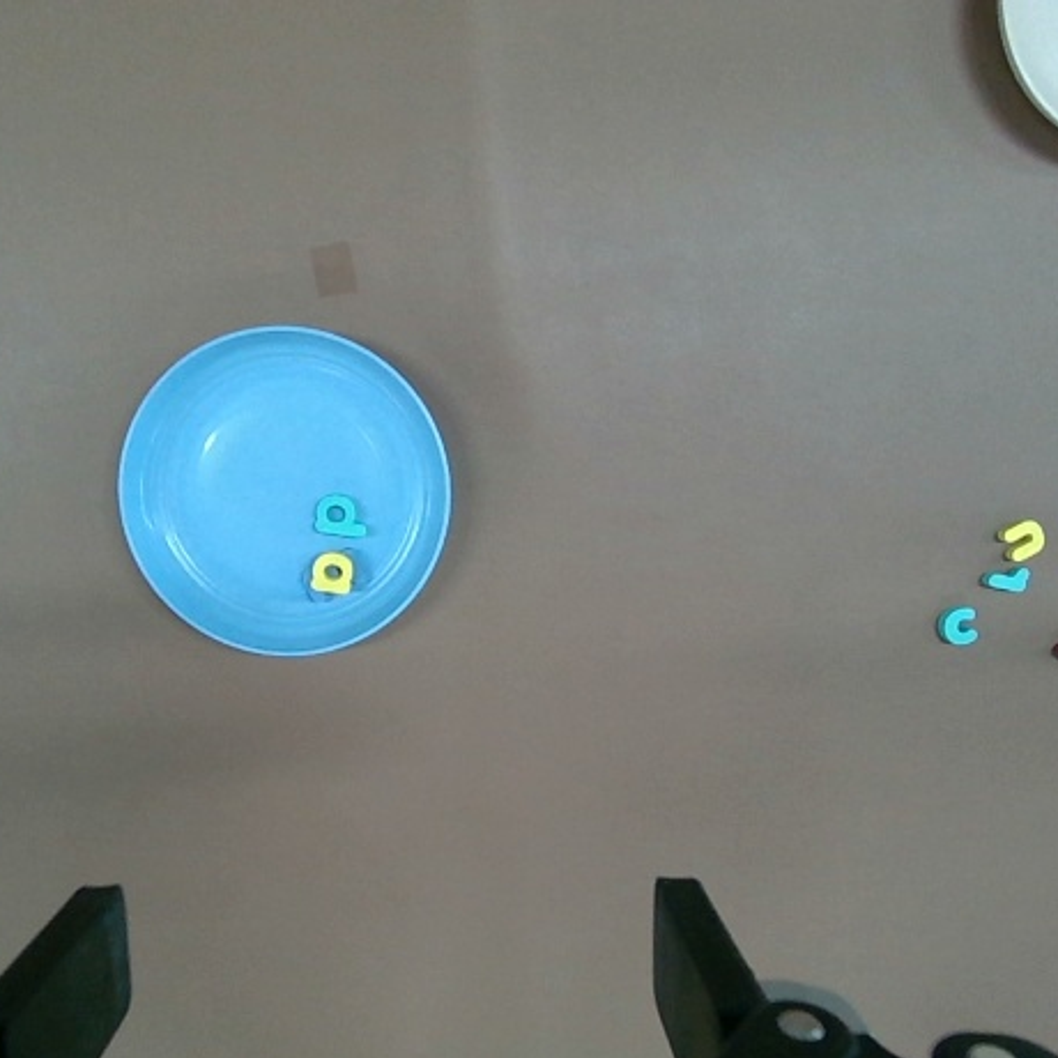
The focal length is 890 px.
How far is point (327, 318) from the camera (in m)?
0.540
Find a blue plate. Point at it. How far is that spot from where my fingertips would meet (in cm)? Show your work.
Where the fingertips would meet: at (395, 899), depth ~ 16.4 cm
Blue plate: at (277, 419), depth ~ 54.1 cm
Ahead = object depth - fingertip depth = 54.1 - 16.4 = 37.7 cm
Right of the fingertips ~ -9.5 cm
Down from the fingertips ~ -14.9 cm
Total distance = sqrt(ahead**2 + right**2 + down**2) = sqrt(37.7**2 + (-9.5)**2 + (-14.9)**2) = 41.6 cm
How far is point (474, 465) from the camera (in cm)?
55.8
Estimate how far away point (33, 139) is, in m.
0.516
